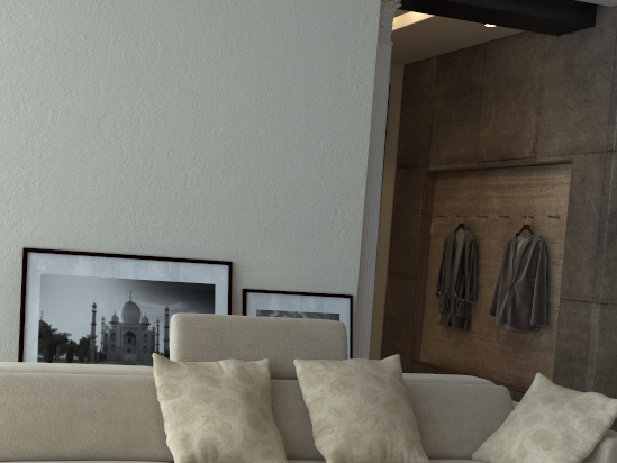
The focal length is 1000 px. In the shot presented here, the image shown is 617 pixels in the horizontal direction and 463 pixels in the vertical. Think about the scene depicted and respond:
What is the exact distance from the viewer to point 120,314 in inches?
211

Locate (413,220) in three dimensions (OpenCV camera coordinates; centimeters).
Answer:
(93, -9, 906)

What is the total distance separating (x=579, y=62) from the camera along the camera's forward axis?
7.15m

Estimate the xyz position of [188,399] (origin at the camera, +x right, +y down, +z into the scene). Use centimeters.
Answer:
(-46, 64, 377)

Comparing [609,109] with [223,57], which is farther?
[609,109]

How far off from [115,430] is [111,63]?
2.37 metres

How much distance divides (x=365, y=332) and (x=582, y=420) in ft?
8.28

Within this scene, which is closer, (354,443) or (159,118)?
(354,443)

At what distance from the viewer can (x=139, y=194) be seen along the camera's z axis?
547cm

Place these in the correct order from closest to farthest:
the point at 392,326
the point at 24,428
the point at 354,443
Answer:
the point at 24,428 < the point at 354,443 < the point at 392,326

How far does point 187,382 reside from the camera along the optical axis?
3825mm

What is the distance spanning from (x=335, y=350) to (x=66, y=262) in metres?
1.75

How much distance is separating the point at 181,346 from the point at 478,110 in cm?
485

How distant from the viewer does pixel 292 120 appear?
5831 mm

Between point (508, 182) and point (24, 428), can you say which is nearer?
point (24, 428)

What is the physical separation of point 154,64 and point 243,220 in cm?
101

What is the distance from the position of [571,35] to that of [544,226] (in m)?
1.37

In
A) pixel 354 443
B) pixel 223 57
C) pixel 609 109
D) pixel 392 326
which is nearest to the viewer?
pixel 354 443

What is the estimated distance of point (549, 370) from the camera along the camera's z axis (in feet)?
24.0

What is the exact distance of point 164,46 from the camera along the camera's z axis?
217 inches

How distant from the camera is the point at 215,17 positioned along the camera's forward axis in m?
5.63

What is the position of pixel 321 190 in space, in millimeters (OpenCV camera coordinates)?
(76, -240, 5917)

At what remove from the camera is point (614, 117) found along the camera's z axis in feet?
22.2
